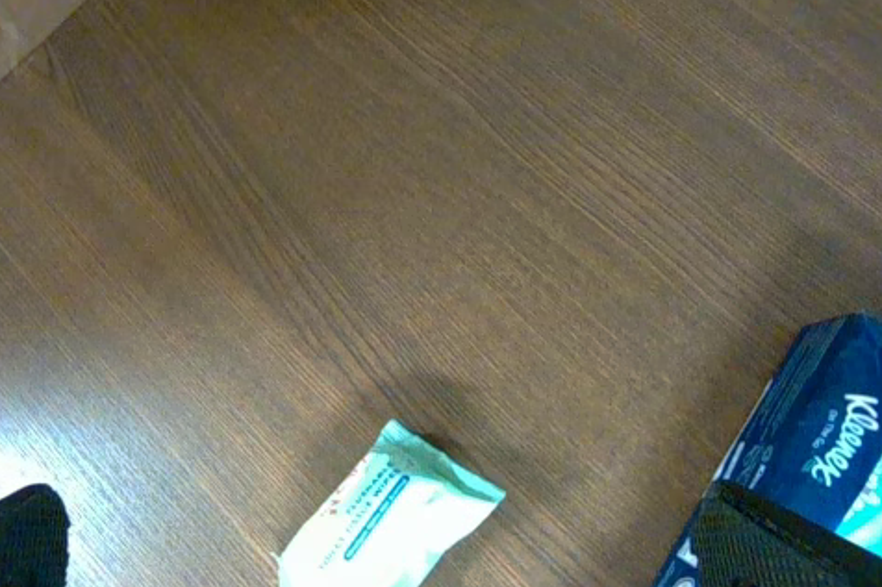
Query: For the long Kleenex tissue multipack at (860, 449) to be kept by the crop, which half of the frame should be trimmed off, left or right?
Result: left
Query: For a vector drawn from the long Kleenex tissue multipack to the teal packet at (408, 504) in image coordinates, does its horizontal component point right or left?
Result: left
